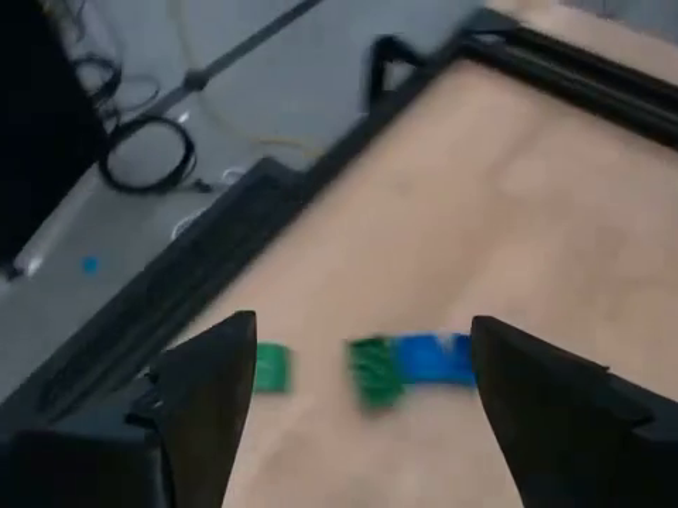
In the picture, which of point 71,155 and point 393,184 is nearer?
point 393,184

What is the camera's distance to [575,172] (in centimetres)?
45.0

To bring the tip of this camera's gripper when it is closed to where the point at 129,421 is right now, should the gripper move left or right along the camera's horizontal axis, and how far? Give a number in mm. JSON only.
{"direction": "left", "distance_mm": 35}

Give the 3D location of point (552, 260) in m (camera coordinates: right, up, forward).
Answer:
(0.183, -0.006, 0.395)

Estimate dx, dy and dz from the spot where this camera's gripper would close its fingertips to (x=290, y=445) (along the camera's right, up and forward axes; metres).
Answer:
(-0.041, -0.110, 0.199)

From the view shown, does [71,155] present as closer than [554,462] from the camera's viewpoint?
No

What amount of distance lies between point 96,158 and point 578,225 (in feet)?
4.87

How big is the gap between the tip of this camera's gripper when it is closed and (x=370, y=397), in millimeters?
213

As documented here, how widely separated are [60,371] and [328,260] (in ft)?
0.74

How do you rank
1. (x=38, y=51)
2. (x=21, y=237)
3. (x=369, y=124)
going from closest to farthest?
(x=369, y=124)
(x=38, y=51)
(x=21, y=237)

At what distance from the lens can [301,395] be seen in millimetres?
327

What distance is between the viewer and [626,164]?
457mm

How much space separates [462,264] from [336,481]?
0.654 ft

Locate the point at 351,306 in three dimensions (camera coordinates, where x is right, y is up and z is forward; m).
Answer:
(0.009, -0.042, 0.366)

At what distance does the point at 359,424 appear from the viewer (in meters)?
0.32

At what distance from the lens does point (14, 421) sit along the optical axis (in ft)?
1.03

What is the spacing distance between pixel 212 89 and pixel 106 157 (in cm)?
50.5

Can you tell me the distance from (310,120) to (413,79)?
49.22 inches

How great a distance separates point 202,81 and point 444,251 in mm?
1676

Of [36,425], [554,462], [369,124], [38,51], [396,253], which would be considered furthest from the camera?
[38,51]

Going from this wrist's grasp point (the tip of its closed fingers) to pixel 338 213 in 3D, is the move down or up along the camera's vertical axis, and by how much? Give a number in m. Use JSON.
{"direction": "up", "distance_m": 0.056}

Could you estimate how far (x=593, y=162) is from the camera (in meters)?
0.46

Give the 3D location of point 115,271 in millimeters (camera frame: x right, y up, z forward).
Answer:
(-666, -53, 1339)

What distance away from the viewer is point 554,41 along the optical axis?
21.21 inches

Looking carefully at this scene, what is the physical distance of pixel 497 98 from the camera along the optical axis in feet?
1.66

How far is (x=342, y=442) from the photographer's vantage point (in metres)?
0.31

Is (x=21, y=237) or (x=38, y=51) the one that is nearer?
(x=38, y=51)
